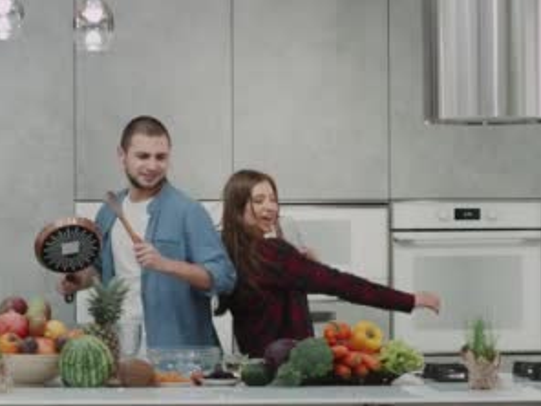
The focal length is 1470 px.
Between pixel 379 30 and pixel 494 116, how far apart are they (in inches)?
59.6

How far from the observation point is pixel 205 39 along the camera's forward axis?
5.97m

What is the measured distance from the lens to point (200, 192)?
592 cm

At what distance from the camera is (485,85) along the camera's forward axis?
4.60m

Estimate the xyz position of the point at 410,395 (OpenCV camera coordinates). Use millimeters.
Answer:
(380, 525, 4015)

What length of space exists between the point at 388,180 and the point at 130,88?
1112 millimetres

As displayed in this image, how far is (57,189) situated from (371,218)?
1282 mm

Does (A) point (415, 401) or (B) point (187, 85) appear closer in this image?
(A) point (415, 401)

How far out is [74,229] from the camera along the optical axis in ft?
15.6

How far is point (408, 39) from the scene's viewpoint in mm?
6043

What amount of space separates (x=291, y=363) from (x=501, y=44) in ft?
4.01

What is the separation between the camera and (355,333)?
434 centimetres

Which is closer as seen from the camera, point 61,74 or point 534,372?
point 534,372

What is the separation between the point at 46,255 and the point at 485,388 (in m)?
1.50

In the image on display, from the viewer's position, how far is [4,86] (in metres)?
5.91

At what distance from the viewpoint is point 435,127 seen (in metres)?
6.05

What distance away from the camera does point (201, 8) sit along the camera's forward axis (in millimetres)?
5975

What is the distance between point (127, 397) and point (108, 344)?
41 cm

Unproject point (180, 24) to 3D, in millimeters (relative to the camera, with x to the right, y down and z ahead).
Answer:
(-367, -723, 5961)

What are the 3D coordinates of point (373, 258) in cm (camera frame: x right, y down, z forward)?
(42, 23, 601)
